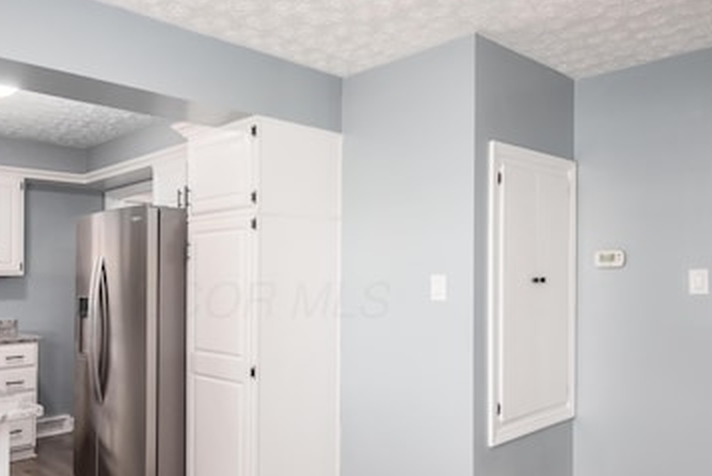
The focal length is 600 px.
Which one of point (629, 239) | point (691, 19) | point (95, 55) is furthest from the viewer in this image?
point (629, 239)

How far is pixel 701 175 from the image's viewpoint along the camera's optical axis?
3.56 metres

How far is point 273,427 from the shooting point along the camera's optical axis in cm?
314

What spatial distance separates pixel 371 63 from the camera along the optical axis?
343cm

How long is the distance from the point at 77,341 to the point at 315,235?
1.86 m

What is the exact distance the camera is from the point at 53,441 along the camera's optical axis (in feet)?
15.6

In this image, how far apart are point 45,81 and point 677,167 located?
3262 mm

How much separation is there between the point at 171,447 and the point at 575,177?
292cm

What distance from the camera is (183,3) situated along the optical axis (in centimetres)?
256

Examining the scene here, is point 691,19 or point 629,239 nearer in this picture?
point 691,19

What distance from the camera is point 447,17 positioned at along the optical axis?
290 cm

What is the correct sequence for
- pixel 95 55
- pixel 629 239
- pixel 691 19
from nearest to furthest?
pixel 95 55 → pixel 691 19 → pixel 629 239

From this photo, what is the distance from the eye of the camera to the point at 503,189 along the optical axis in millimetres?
3229

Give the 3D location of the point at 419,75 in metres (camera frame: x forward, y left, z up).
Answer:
(3.30, -0.30, 0.83)

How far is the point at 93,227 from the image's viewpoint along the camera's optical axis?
369cm

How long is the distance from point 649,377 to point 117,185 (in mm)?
4383

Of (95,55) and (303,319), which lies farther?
(303,319)

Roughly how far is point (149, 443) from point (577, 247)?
2828mm

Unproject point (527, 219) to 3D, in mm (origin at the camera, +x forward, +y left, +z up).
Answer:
(3428, -887, 85)

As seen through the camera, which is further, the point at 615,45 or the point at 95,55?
the point at 615,45

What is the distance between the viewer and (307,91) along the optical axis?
3.45 metres

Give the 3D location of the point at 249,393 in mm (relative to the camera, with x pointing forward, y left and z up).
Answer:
(3102, 582, -835)

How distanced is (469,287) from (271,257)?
1.03 m
